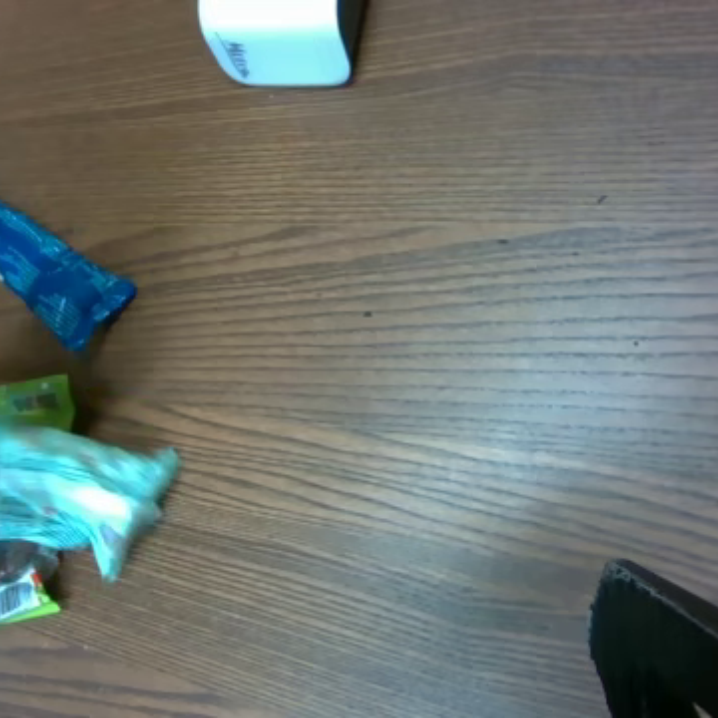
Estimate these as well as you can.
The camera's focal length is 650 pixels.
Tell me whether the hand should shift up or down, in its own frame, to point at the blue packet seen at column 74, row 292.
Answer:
down
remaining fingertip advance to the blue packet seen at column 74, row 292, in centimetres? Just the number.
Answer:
33.5
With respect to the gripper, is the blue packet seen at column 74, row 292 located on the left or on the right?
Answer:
left
